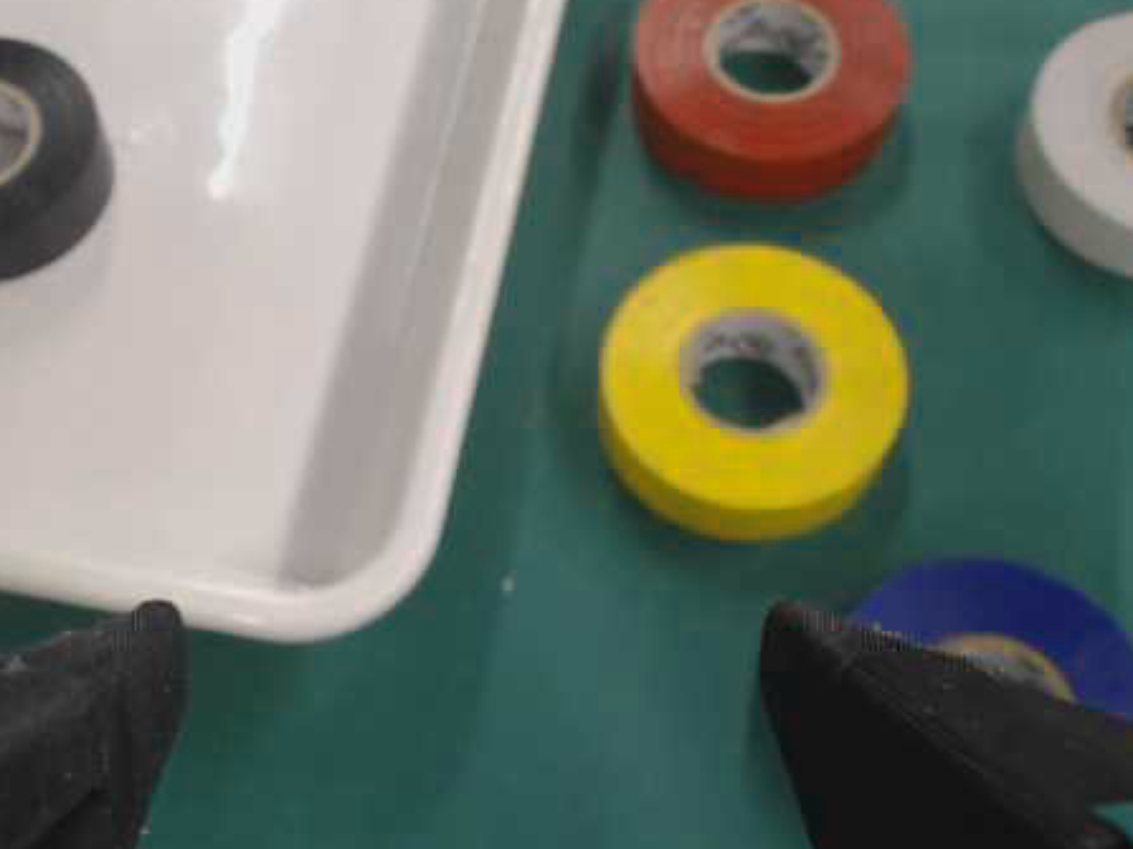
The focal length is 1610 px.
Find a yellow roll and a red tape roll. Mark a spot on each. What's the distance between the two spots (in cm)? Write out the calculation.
Yellow roll: at (733, 482), depth ≈ 38.0 cm
Red tape roll: at (748, 145), depth ≈ 42.0 cm
Difference in the image plane ≈ 9.1 cm
Depth difference = 42.0 - 38.0 = 4.0 cm
Distance = sqrt(difference in the image plane^2 + depth difference^2) = sqrt(9.1^2 + 4.0^2) = 9.9 cm
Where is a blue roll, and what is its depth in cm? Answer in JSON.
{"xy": [997, 614], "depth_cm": 36.7}
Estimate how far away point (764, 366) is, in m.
0.411
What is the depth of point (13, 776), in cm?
12.1
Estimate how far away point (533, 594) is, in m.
0.388
